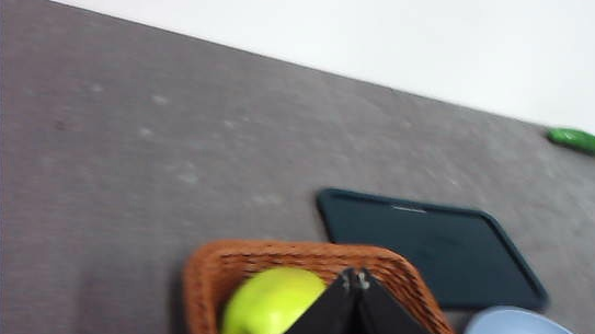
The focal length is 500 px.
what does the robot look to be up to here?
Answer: Picking or placing something at the basket
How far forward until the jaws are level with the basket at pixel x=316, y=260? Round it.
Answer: About 24 centimetres.
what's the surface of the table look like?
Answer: It's a mottled grey with some lighter spots and patches.
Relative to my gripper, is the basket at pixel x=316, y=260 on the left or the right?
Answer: Left.
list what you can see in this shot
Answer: A woven basket with a yellow-green round item in it, a dark flat tray, part of a pale blue dish, a small green object at the right edge, and dark gripper fingers on a grey surface.
